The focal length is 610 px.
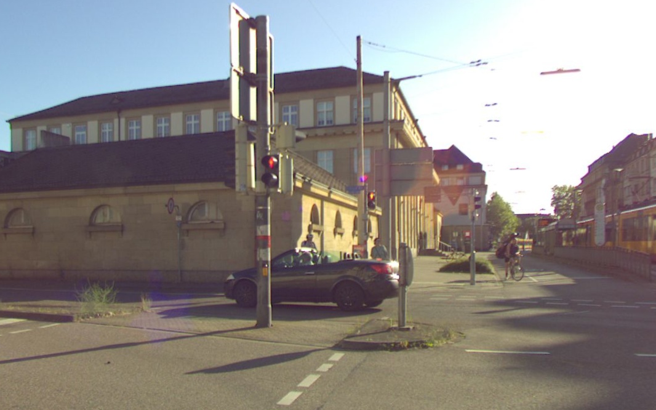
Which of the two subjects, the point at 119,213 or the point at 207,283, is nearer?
the point at 207,283

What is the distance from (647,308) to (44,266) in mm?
20318

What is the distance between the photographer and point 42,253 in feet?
76.8

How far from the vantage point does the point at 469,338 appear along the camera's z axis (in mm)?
8760

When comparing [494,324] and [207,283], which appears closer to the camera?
[494,324]

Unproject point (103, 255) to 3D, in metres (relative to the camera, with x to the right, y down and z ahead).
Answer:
(-8.71, 1.89, 22.74)

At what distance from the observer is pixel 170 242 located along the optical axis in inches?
872

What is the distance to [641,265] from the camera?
998 inches

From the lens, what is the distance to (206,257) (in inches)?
858

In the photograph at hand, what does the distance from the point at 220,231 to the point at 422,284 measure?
35.0ft

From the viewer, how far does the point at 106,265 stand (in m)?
22.7

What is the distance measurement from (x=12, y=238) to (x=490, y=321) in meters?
20.4

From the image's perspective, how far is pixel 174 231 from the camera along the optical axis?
2209cm

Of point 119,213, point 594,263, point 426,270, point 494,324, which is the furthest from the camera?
point 594,263

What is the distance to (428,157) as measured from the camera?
25.2 m

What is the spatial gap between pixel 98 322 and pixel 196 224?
11.5m

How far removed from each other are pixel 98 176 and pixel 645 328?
769 inches

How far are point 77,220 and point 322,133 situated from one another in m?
26.8

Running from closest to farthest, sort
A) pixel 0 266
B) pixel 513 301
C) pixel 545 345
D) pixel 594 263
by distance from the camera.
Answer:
pixel 545 345 → pixel 513 301 → pixel 0 266 → pixel 594 263

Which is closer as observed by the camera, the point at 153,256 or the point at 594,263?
the point at 153,256

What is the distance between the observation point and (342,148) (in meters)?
48.0

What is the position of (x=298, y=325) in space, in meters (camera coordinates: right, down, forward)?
(-0.51, 1.92, 10.08)

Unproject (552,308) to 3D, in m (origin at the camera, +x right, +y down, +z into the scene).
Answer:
(4.59, 2.10, 13.63)
